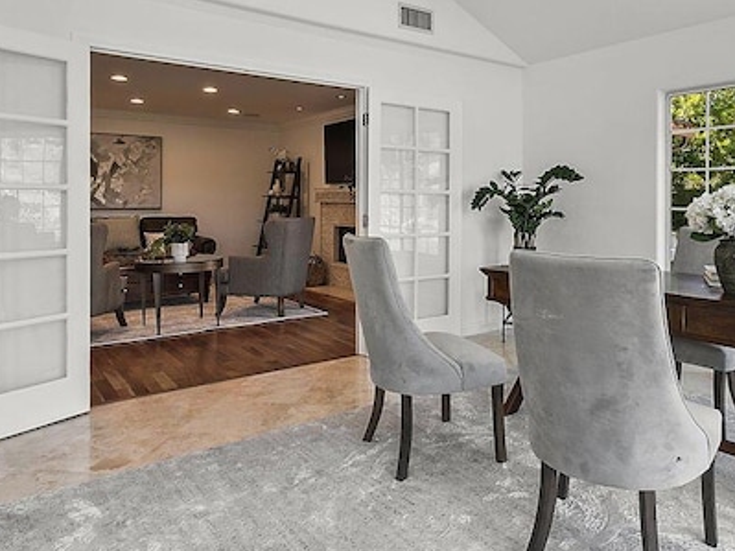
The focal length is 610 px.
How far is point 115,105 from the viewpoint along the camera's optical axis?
8.62 metres

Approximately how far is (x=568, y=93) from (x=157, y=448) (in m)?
4.07

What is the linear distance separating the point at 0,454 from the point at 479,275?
144 inches

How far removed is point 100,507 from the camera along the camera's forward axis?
245 cm

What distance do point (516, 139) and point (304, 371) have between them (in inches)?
112

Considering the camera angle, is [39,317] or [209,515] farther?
[39,317]

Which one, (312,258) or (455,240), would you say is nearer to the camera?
(455,240)

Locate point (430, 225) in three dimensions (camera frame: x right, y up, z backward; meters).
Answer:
(0.53, 0.41, -5.02)

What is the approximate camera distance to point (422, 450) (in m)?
2.89

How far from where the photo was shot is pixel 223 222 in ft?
32.9

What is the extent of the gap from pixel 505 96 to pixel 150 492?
168 inches

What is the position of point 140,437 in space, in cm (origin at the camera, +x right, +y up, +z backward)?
(-110, -79, -318)

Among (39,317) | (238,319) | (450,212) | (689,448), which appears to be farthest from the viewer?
(238,319)

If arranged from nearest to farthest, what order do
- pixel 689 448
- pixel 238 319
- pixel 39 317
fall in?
pixel 689 448, pixel 39 317, pixel 238 319

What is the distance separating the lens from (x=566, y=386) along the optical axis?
177 centimetres

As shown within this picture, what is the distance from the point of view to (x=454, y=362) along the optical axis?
2.64 meters

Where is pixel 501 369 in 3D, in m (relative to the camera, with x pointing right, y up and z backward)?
(0.60, -0.41, -2.68)

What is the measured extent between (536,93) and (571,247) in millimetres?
1414

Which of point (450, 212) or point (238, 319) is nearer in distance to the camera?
point (450, 212)

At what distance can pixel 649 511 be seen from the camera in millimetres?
1719

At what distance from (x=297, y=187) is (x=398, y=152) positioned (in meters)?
5.13

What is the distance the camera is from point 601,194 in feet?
15.8

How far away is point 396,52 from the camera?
4660 millimetres
